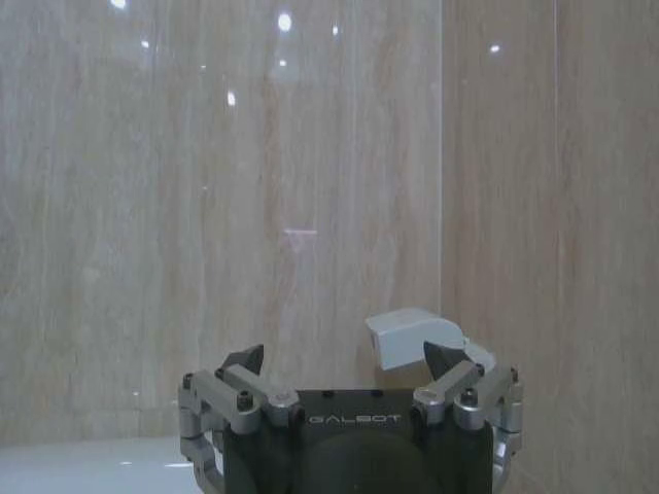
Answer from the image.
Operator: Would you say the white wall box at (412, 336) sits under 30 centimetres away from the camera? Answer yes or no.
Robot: no
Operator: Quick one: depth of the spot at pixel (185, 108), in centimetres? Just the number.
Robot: 47.3
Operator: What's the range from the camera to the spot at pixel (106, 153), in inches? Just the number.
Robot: 17.8
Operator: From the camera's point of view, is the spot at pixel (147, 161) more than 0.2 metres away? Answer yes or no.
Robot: yes
